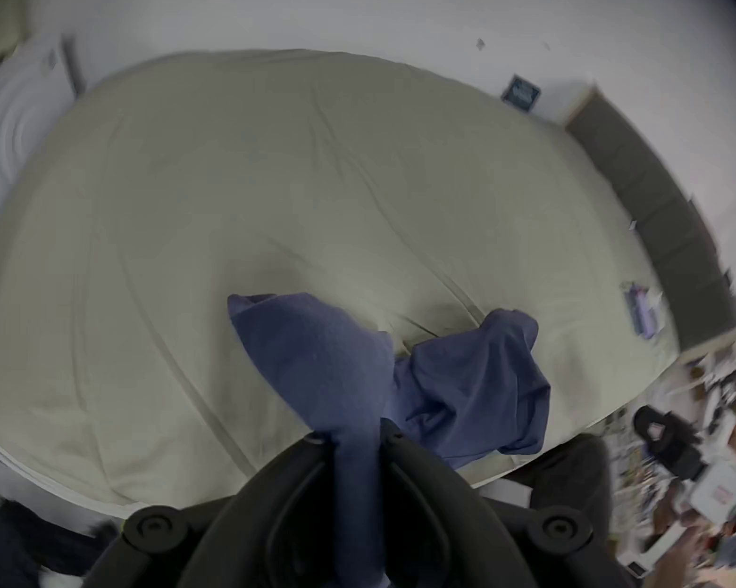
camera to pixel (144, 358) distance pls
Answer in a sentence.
That's 244 mm.

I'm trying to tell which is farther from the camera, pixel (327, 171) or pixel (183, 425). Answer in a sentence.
Pixel (327, 171) is further away.

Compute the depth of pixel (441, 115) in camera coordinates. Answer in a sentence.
Its depth is about 545 mm.

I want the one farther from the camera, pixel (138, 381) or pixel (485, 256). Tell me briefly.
Pixel (485, 256).

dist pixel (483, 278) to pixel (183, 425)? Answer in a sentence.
I'd say 421 mm.

